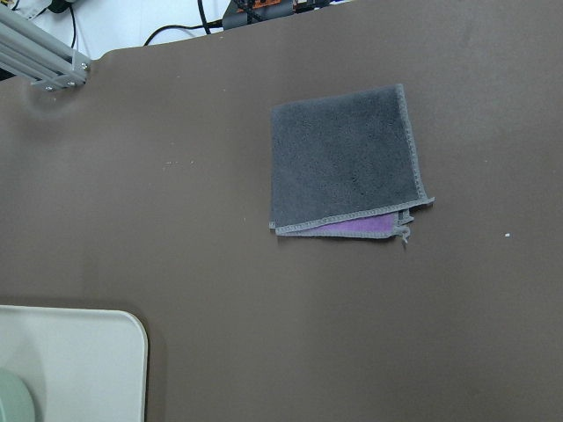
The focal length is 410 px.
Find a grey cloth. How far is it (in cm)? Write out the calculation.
Location: (345, 160)
Opposite edges: (272, 175), (415, 151)
Apparent size = √((415 - 272)² + (175 - 151)²) = 145 px
Real size ≈ 12.6 cm
Distance = focal length × real size / apparent size = 410 × 12.6 / 145 = 35.6 cm
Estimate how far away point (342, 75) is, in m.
0.37
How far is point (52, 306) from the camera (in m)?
0.45
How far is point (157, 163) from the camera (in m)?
0.43
